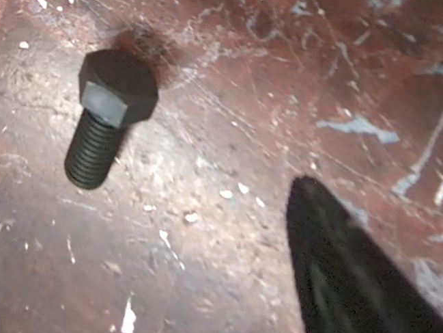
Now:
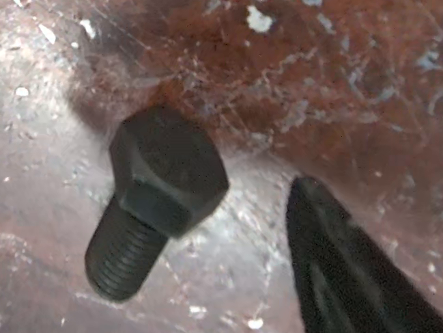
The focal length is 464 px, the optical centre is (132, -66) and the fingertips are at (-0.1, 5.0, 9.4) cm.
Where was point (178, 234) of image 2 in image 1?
[128, 133]
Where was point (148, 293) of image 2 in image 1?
[113, 194]
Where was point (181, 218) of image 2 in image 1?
[123, 111]
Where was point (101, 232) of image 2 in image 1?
[74, 141]
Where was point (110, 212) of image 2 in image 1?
[80, 123]
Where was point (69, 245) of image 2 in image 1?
[57, 161]
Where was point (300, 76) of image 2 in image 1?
[213, 24]
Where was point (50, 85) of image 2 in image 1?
[43, 39]
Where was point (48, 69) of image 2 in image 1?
[42, 27]
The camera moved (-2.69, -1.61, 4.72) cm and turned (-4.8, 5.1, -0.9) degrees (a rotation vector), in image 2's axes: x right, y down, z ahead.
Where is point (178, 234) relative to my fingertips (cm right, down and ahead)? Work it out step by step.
In image 1: (128, 133)
Lens distortion: small
Corrected for the turn = (128, 133) rotated by (4.8, -5.1, 0.9) degrees = (85, 89)
Parallax in y = 89 - 234 = -145 px
Pixels from centre = 89 - (-66) = 155 px
Depth = (focal length · move down - pixels from centre · move ahead) / parallax = (464 · (-1.61) - 155 · 4.72) / (-145) = (-747.04 - 731.6) / (-145) = -1478.64 / (-145) = 10.2 cm
Right of the camera ≈ 1.0 cm
Down from the camera ≈ 6.2 cm
Offset = (right, down, depth) - fingertips = (1.0, 6.2, 10.2) - (-0.1, 5.0, 9.4) = (1.1, 1.2, 0.8) cm
Would closing now pinch that exact spot? maybe
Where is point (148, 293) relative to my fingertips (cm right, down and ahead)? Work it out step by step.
In image 1: (113, 194)
Lens distortion: small
Corrected for the turn = (113, 194) rotated by (4.8, -5.1, 0.9) degrees = (69, 146)
Parallax in y = 146 - 293 = -147 px
Pixels from centre = 146 - (-66) = 212 px
Depth = (focal length · move down - pixels from centre · move ahead) / parallax = (464 · (-1.61) - 212 · 4.72) / (-147) = (-747.04 - 1000.64) / (-147) = -1747.68 / (-147) = 11.9 cm
Right of the camera ≈ 0.4 cm
Down from the camera ≈ 8.6 cm
Offset = (right, down, depth) - fingertips = (0.4, 8.6, 11.9) - (-0.1, 5.0, 9.4) = (0.5, 3.6, 2.5) cm
Would closing now pinch that exact spot? no
